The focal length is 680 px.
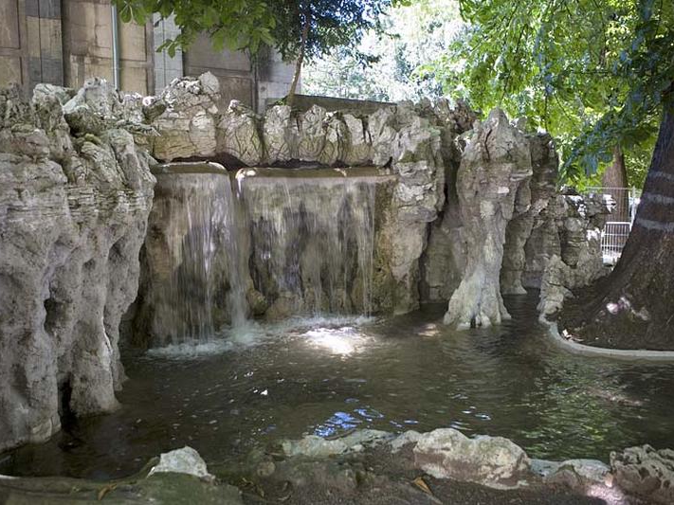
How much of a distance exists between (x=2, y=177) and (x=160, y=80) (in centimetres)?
1064

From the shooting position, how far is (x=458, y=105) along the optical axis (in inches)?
515

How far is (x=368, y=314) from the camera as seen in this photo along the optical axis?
11628 mm

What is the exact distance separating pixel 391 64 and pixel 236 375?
2710 cm

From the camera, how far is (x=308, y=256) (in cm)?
1149

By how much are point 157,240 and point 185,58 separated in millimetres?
7665

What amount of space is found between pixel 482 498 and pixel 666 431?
9.66 ft

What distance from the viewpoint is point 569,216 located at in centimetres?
1422

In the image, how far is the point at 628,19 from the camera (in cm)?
1227

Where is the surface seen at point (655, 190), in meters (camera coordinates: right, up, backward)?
(4.52, 0.87, -9.61)

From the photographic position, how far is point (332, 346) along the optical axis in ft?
31.1

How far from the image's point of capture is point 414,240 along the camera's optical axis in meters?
11.8

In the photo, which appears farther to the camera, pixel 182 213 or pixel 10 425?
pixel 182 213

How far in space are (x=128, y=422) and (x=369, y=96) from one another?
28.9m

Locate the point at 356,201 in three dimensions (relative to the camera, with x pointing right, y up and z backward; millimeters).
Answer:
(338, 868, -11536)

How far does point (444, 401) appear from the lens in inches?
285

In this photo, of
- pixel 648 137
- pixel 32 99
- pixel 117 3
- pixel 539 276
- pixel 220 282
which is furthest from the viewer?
pixel 539 276

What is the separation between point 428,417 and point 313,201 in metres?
5.33

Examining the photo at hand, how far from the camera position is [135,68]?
1518 cm

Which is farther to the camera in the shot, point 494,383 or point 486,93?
point 486,93

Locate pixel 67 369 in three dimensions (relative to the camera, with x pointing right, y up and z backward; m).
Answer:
(-2.73, -1.18, -6.93)

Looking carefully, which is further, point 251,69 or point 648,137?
point 251,69

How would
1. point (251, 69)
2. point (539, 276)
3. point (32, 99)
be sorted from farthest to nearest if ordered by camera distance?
point (251, 69), point (539, 276), point (32, 99)
